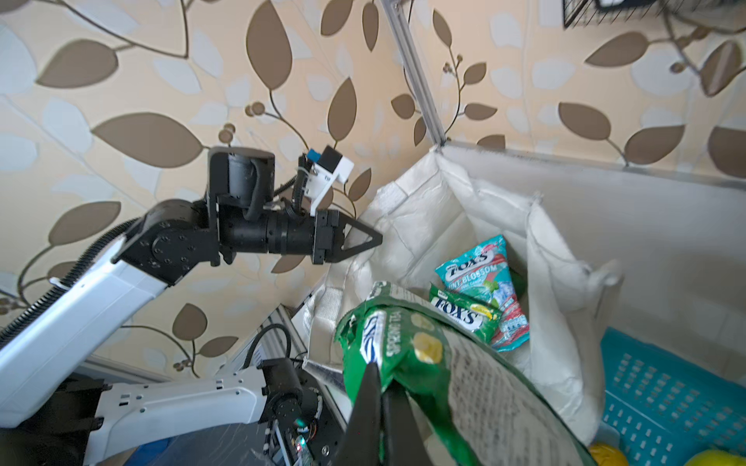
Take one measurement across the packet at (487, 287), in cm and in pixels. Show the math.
Physical span ~ 16.0 cm
Endpoints: (468, 251), (518, 346)
Apparent span = sqrt((518 - 468)**2 + (346 - 251)**2) = 107 px
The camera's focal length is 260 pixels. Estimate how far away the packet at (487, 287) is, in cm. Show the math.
Distance from the camera = focal length * physical span / apparent span = 260 * 16.0 / 107 = 38.9 cm
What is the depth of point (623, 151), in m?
0.544
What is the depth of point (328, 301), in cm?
33.9
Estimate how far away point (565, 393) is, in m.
0.228
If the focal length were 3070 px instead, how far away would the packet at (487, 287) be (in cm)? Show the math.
Distance from the camera = focal length * physical span / apparent span = 3070 * 16.0 / 107 = 459.1 cm
